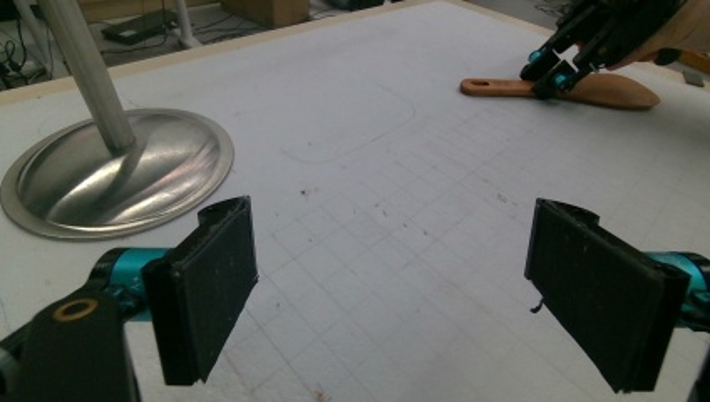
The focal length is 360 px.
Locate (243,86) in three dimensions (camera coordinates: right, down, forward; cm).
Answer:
(-11.3, -11.6, 36.7)

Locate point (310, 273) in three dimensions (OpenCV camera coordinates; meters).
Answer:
(-0.026, 0.043, 0.214)

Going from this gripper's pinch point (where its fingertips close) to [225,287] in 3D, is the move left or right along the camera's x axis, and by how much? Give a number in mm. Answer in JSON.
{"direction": "left", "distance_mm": 40}

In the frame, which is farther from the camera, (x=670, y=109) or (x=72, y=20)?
(x=670, y=109)

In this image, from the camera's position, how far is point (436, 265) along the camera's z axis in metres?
0.225

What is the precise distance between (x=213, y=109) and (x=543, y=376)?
1.053ft

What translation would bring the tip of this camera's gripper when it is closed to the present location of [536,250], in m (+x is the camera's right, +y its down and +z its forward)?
(0.038, 0.005, -0.019)

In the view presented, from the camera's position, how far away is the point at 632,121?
38.0 cm

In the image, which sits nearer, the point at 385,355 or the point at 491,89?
the point at 385,355

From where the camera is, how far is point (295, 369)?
0.573ft

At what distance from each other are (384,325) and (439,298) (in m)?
0.037

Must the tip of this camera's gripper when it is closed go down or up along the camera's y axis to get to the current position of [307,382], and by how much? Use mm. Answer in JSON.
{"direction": "down", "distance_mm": 78}

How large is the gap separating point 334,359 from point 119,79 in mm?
351

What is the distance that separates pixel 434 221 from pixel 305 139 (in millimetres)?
131

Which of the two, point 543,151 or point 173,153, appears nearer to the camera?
point 173,153

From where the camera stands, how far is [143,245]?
0.220 m

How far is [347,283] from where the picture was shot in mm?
211

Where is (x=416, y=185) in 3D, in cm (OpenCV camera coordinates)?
(4.6, -1.2, 27.8)

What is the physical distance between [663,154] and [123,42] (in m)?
2.183

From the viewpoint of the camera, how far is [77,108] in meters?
0.318

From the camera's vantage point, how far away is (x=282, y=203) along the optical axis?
0.254 meters

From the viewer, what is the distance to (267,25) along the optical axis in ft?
6.916

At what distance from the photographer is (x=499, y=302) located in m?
0.210

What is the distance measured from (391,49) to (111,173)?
13.75 inches

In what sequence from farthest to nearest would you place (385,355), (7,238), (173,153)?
(173,153), (7,238), (385,355)

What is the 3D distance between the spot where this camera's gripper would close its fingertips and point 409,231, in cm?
13.3

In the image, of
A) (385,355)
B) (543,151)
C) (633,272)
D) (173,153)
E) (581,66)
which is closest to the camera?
(633,272)
